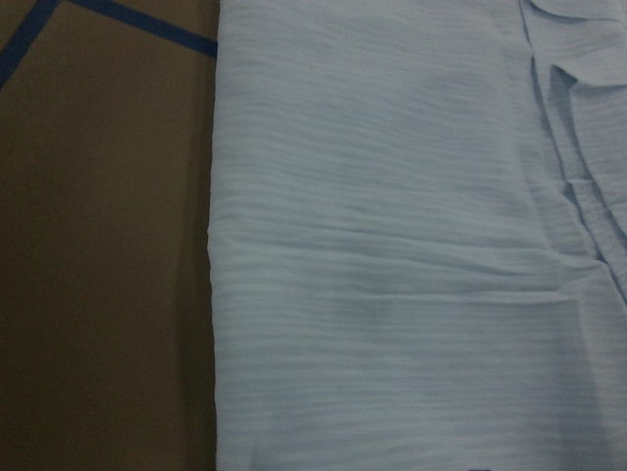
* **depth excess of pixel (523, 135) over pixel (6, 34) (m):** 0.05
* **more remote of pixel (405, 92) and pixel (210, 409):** pixel (405, 92)
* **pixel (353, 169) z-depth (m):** 0.21
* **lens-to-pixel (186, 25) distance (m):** 0.23
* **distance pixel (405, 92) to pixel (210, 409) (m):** 0.18
